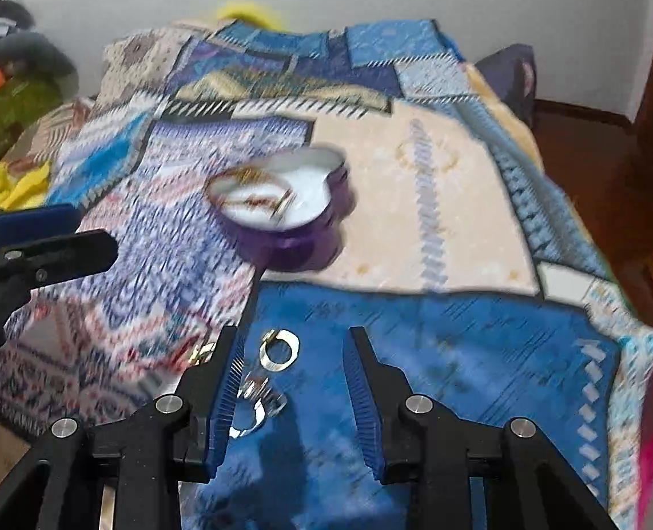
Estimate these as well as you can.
How much distance lies between the surface at <387, 174> and the surface at <97, 1>, point to point, in metres? No need to be exact. Digits only.
=> 1.69
Let me check the distance from the surface at <430, 419> to the surface at <507, 300>. Use metres. No need to be exact. Digits only.
=> 0.13
How far into the scene is the surface at <542, 253>, counting from the camera, in metres? No need to be exact. Digits only.
=> 0.20
How far is the surface at <17, 267> away from the surface at <542, 253>, in metres? No need to be exact. Digits only.
=> 0.27
By what amount is the surface at <97, 1> deeper than the surface at <507, 300>, in metres? No need to be exact. Digits only.
=> 0.82
What's the camera's distance to the surface at <17, 267>, in metres? No need to be exact. Digits only.
=> 0.09
In this picture, how far from the camera is the surface at <99, 174>, in metres? No need to be exact. Digits only.
=> 0.29
